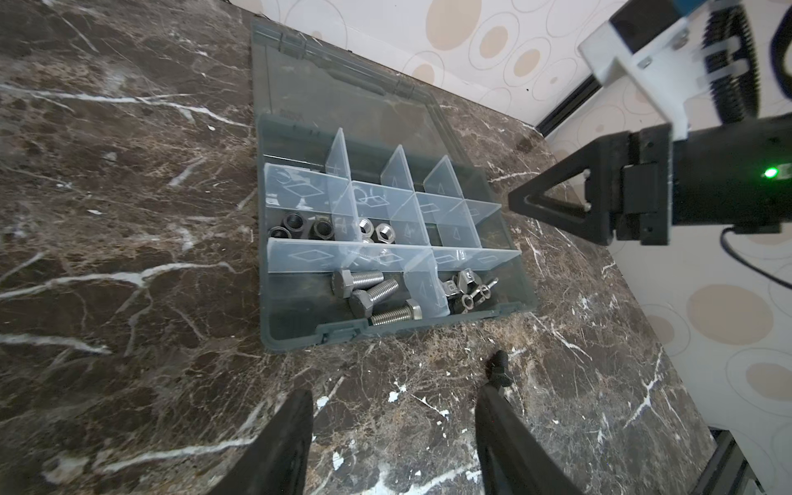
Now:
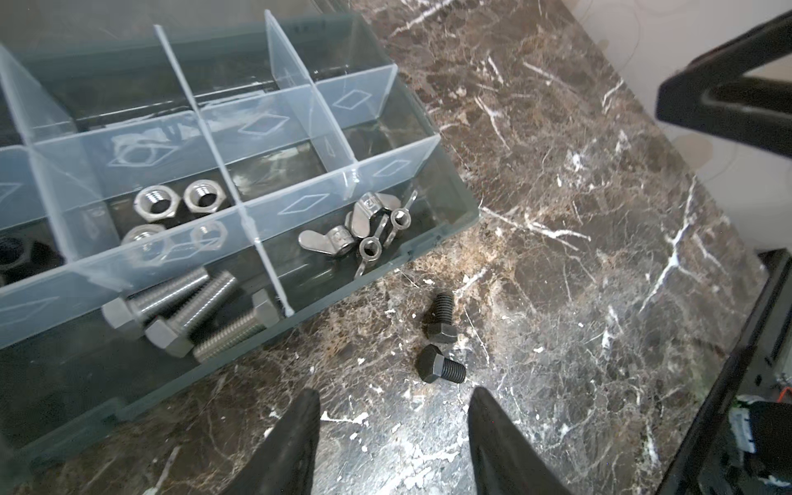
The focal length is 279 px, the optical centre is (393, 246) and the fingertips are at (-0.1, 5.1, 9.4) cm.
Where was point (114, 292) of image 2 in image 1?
[341, 266]
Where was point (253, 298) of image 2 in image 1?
[408, 301]
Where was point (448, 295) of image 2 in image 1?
[505, 353]
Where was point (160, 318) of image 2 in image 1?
[362, 290]
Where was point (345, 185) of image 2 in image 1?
[457, 258]
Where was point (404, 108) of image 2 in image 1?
[489, 227]
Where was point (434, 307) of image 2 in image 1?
[494, 358]
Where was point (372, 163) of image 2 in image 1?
[478, 252]
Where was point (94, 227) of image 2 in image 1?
[344, 227]
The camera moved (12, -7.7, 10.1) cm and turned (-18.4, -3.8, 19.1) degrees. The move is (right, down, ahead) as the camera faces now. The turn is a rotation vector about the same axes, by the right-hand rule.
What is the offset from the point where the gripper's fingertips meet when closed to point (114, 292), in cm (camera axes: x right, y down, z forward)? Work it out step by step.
In image 1: (341, 266)
Lens distortion: small
Without the rotation = (341, 266) rotated by (18.4, 3.8, -19.1) degrees = (353, 190)
Parallax in x = 353 - 114 = 239 px
Pixels from centre = 353 - 393 = -40 px
Depth = (focal length * move right - pixels from centre * move ahead) / parallax = (279 * 12 - (-40) * 10.1) / 239 = (3348 - (-404)) / 239 = 3752 / 239 = 15.7 cm
Right of the camera = (x - centre x) * depth / focal length = (114 - 393) * 15.7 / 279 = -15.7 cm
Down from the camera = (y - centre y) * depth / focal length = (292 - 246) * 15.7 / 279 = 2.6 cm
Offset = (right, down, depth) - fingertips = (-15.7, 2.6, 15.7) - (-0.1, 5.1, 9.4) = (-15.6, -2.5, 6.3) cm
Between the fingers? no
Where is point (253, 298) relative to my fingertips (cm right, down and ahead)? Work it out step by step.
In image 1: (408, 301)
Lens distortion: small
Without the rotation = (408, 301) rotated by (18.4, 3.8, -19.1) degrees = (429, 201)
Parallax in x = 429 - 253 = 176 px
Pixels from centre = 429 - 393 = 36 px
Depth = (focal length * move right - pixels from centre * move ahead) / parallax = (279 * 12 - 36 * 10.1) / 176 = (3348 - 363.6) / 176 = 2984.4 / 176 = 17.0 cm
Right of the camera ≈ -8.5 cm
Down from the camera ≈ 3.0 cm
Offset = (right, down, depth) - fingertips = (-8.5, 3.0, 17.0) - (-0.1, 5.1, 9.4) = (-8.4, -2.1, 7.6) cm
Between the fingers? no
